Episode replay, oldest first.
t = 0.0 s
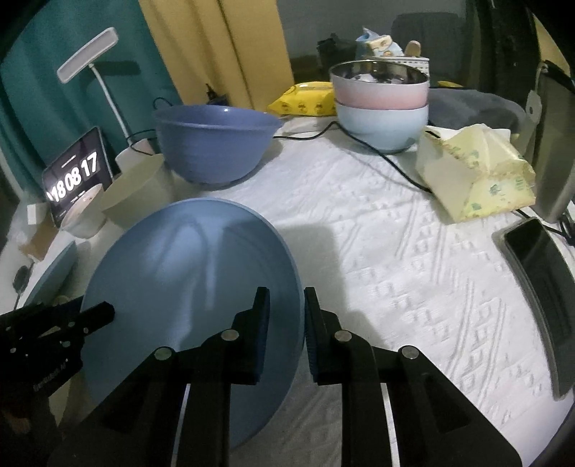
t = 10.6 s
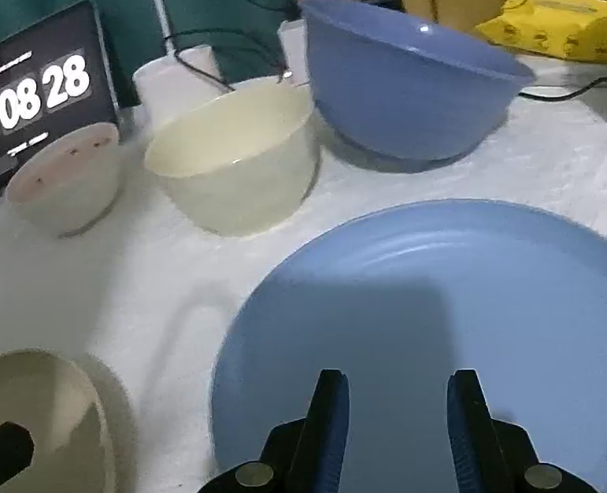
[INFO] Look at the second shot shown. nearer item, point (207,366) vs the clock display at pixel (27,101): point (207,366)
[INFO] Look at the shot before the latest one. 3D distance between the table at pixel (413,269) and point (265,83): 15.5 in
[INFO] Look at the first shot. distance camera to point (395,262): 5.8 in
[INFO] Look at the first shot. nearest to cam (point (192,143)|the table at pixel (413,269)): the table at pixel (413,269)
